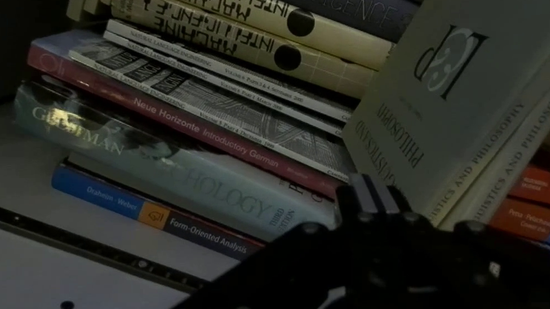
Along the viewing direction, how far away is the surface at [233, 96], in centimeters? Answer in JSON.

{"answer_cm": 35.2}

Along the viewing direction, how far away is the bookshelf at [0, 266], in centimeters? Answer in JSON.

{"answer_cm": 26.2}

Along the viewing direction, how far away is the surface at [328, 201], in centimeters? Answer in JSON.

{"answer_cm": 32.8}

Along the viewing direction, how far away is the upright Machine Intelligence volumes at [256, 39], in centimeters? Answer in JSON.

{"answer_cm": 32.7}

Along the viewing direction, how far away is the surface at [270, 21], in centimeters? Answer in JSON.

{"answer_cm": 32.4}

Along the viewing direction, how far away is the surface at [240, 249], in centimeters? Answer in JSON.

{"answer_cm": 35.7}

